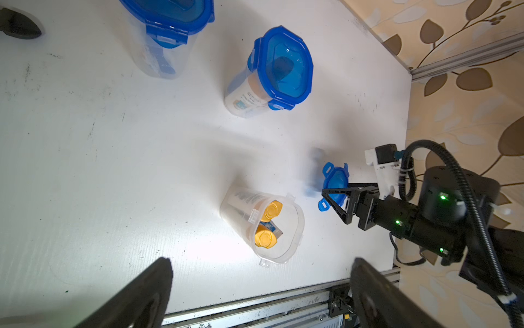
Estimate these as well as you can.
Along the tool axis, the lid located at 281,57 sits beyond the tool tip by 19.4 centimeters.
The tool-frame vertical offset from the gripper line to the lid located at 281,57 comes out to 9.6 centimeters up.
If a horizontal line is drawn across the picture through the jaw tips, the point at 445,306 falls below it.
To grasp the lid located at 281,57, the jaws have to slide right.
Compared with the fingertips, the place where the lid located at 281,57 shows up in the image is higher.
